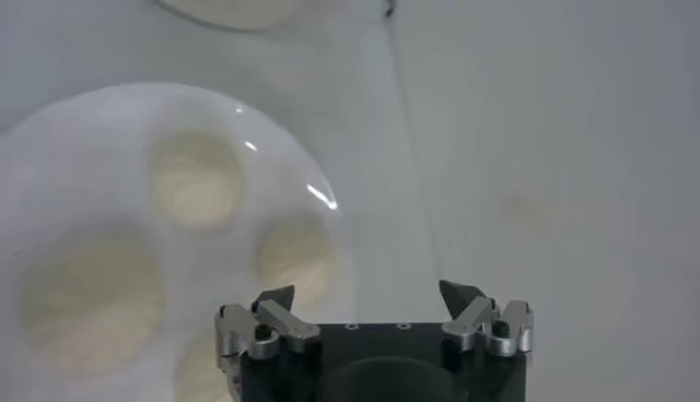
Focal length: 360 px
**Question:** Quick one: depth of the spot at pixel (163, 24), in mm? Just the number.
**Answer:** 329

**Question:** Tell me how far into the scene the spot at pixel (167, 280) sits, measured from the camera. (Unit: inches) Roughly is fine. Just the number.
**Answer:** 11

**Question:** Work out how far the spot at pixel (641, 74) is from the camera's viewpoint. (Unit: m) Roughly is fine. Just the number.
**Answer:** 0.38

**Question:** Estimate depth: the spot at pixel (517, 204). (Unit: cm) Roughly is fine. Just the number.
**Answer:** 47

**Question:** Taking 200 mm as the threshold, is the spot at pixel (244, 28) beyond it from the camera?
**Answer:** yes

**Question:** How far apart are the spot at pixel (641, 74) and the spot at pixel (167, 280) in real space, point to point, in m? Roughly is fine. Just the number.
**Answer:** 0.50

